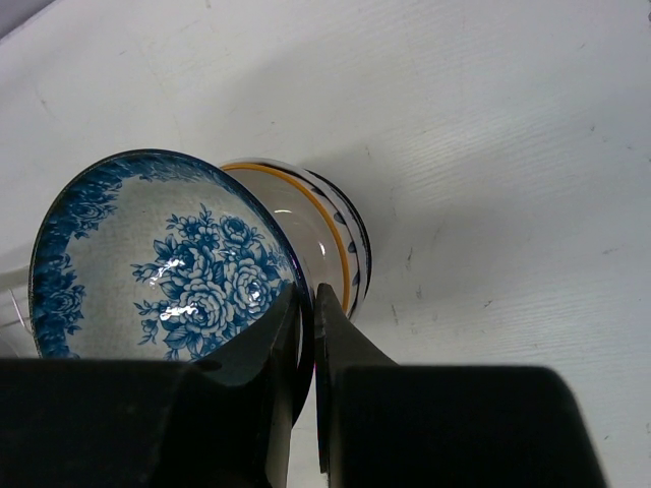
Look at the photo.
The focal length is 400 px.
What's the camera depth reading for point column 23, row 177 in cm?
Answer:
39.5 cm
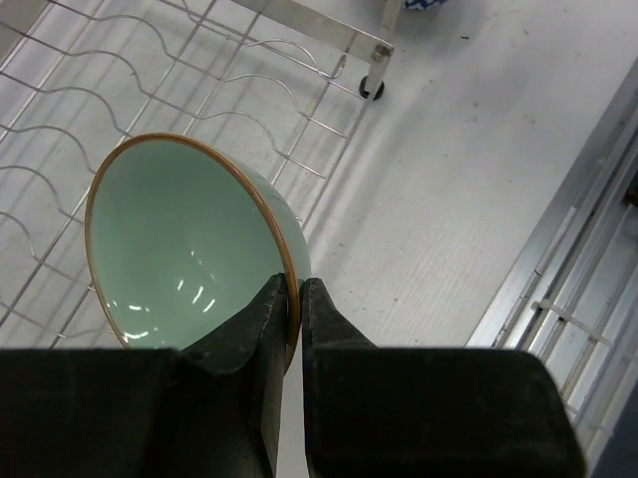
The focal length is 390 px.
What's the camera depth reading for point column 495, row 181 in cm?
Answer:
35.9 cm
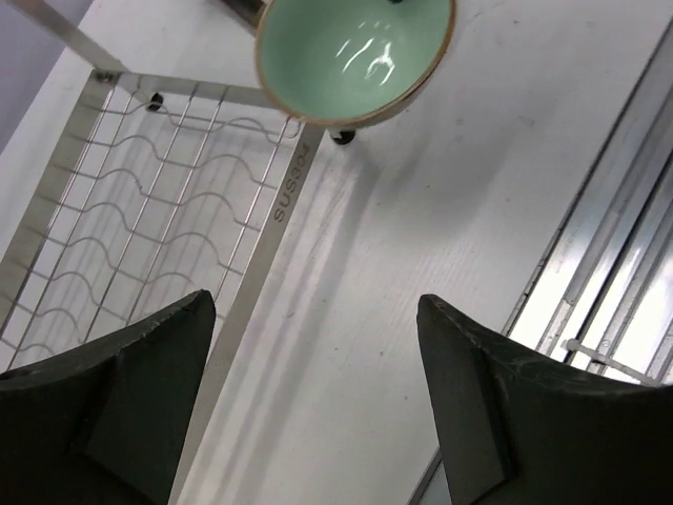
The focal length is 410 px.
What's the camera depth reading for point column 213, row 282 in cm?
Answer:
40.2 cm
